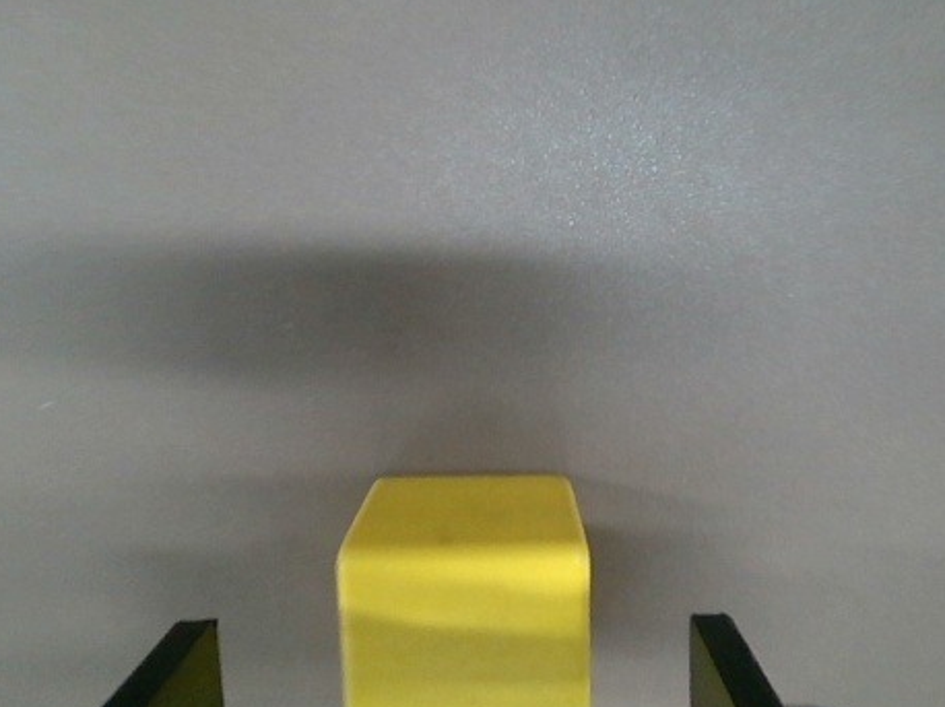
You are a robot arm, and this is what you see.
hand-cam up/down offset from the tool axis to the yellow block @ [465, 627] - 0.6 centimetres up.
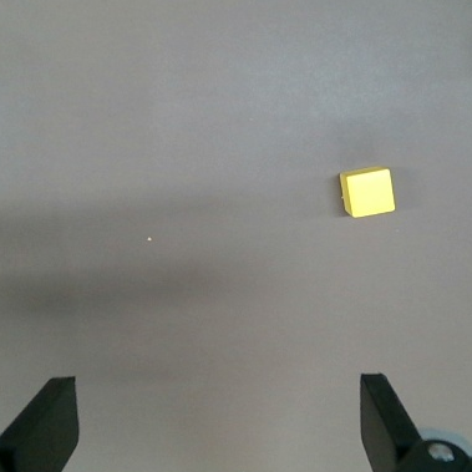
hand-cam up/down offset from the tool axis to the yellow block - 3.5 centimetres up.
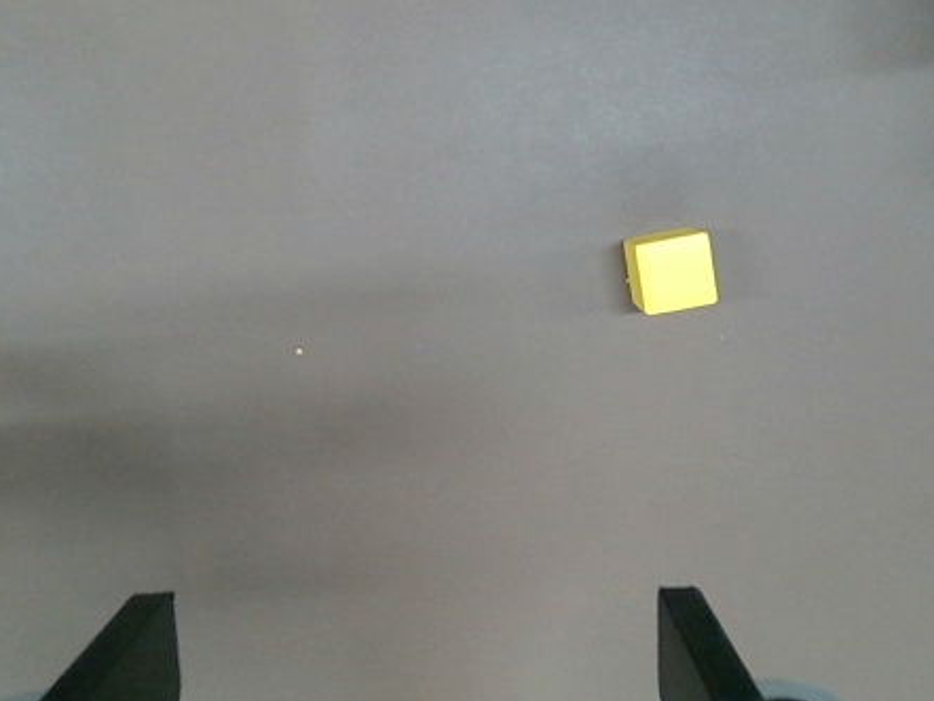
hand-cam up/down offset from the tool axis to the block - 3.9 centimetres up.
